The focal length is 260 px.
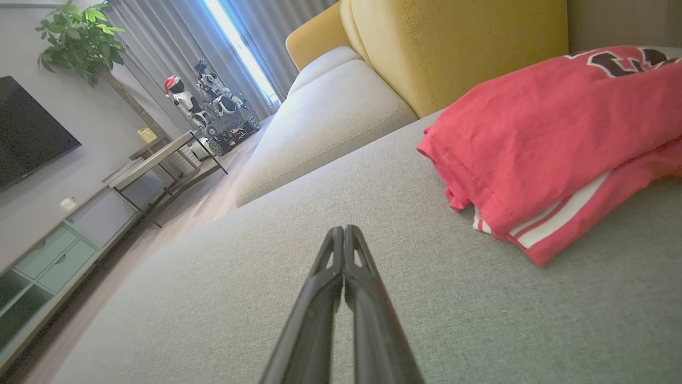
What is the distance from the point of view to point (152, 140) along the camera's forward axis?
2856 mm

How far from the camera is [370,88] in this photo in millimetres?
822

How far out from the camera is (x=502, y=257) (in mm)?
196

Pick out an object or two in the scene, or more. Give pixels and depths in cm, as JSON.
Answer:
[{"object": "yellow backrest", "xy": [453, 48], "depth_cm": 49.8}]

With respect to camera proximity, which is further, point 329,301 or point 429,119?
point 429,119

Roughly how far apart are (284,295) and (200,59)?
4.058 metres

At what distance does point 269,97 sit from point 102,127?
1.942 meters

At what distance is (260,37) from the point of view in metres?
3.237

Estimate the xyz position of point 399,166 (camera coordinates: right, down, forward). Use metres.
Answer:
(0.076, -0.061, 0.342)

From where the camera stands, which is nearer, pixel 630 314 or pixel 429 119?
pixel 630 314

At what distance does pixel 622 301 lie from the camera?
0.478 ft

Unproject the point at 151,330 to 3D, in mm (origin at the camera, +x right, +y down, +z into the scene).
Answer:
(-262, 162, 354)

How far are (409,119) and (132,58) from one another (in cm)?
410.9

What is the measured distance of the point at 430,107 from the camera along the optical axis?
593 mm

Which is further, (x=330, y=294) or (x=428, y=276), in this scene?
(x=428, y=276)

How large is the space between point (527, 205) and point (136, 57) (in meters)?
4.592

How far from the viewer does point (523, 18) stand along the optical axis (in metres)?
0.465

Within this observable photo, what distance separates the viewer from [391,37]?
580 millimetres
